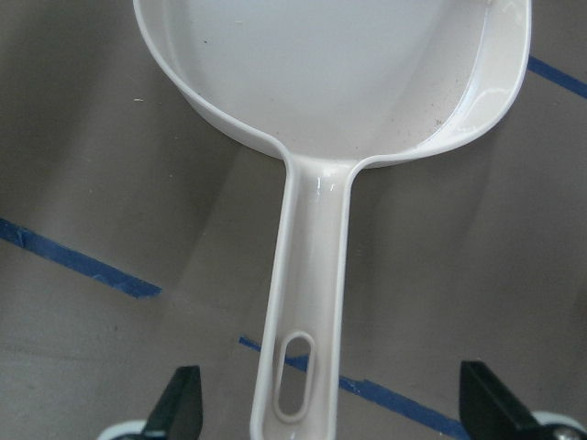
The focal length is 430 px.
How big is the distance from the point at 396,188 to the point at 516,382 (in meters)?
0.138

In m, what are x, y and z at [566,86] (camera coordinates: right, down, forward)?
(0.181, -0.089, 0.284)

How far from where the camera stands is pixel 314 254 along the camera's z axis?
17.8 centimetres

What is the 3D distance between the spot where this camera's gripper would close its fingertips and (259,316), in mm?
90

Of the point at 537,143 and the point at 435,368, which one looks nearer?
the point at 435,368

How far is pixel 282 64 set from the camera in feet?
0.860

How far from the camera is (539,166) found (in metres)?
0.275

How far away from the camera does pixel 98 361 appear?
232mm

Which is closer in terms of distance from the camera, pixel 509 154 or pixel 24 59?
pixel 24 59

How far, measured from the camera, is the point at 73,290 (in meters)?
0.235

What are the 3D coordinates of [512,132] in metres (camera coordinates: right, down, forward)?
(0.140, -0.057, 0.275)

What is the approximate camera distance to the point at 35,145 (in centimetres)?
24.2

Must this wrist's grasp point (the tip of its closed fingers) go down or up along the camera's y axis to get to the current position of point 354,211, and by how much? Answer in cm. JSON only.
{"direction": "up", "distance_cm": 6.3}

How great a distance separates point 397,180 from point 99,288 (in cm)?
18.5

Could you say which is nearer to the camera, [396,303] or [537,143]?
[396,303]

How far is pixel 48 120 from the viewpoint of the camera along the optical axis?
0.244 metres

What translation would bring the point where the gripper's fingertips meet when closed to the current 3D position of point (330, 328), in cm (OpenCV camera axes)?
(0.2, -1.5, 0.8)

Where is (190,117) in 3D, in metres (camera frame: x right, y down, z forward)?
(-0.062, -0.061, 0.253)

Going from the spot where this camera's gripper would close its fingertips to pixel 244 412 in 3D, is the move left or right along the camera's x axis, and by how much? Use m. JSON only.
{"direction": "left", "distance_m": 0.040}

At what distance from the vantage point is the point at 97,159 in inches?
9.63

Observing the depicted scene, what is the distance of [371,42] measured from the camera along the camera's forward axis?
270 millimetres

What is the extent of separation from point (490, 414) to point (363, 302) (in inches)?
5.17

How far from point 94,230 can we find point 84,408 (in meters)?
0.096

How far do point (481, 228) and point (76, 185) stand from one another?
243mm

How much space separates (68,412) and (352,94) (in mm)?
243
